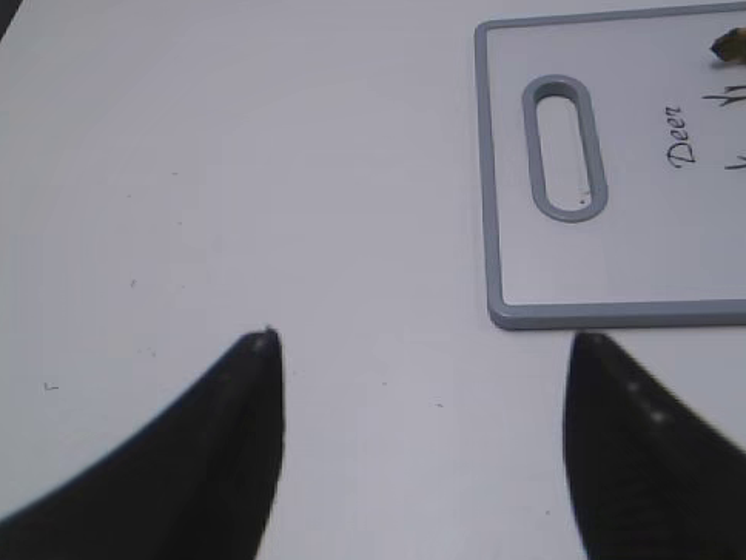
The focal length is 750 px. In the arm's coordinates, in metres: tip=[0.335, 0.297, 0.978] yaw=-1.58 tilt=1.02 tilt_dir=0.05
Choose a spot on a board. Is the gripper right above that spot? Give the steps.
Board: pixel (651, 293)
Spot straight below the gripper: below the picture
Error right in the picture ≈ 0.097 m
Error up in the picture ≈ 0.138 m
Picture right, in the arm's axes = (cos(yaw), sin(yaw)) = (cos(-1.58), sin(-1.58)) = (-0.009, -1.000)
Picture up, in the arm's axes = (-sin(yaw), cos(yaw)) = (1.000, -0.009)
Move = error right × picture right + error up × picture up = 0.097 × (-0.009, -1.000) + 0.138 × (1.000, -0.009) = (0.137, -0.098) m
Target = tip + move = (0.335, 0.297) + (0.137, -0.098) = (0.472, 0.199) m
Distance to move = √(0.137² + (-0.098)²) = 0.168 m
Lined up (within 0.02 m)? 0.168 ≥ 0.02, so no
